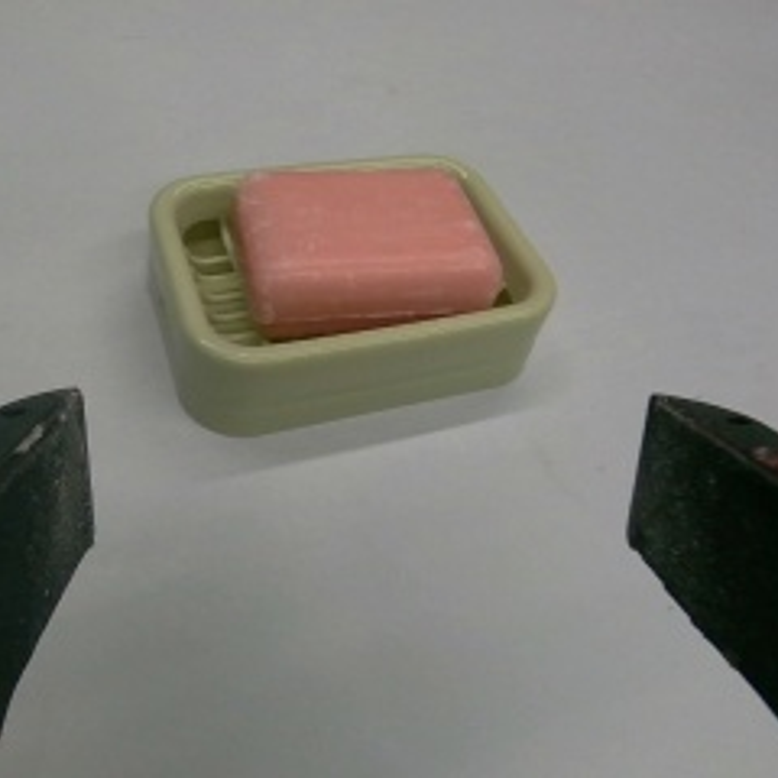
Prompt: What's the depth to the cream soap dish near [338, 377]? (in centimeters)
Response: 20.8 centimeters.

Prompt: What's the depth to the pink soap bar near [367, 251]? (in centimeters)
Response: 20.5 centimeters.

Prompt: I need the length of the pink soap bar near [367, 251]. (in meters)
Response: 0.075 meters.

